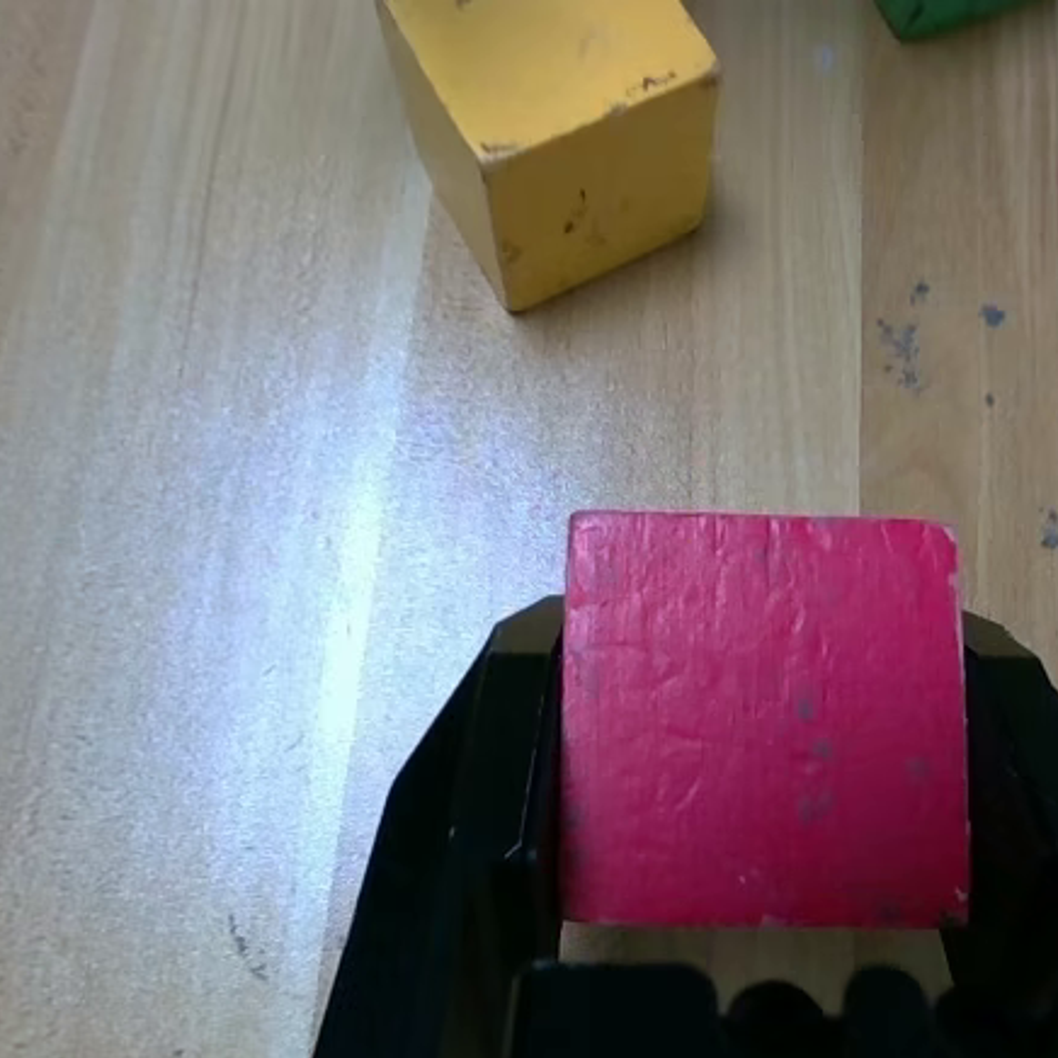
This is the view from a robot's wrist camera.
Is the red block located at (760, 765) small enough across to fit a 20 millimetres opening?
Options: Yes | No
No
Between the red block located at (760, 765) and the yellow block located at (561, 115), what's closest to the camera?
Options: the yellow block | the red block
the red block
